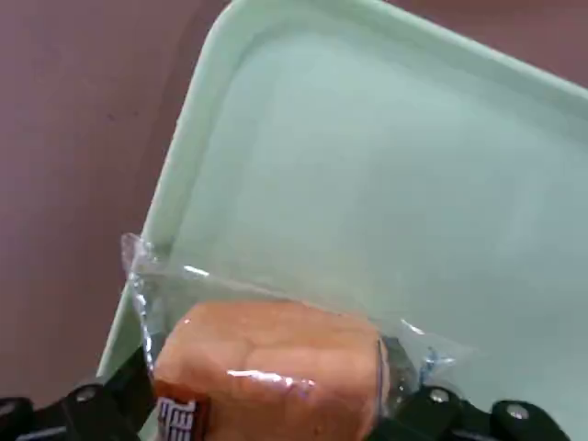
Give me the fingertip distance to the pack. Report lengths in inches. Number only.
2.1
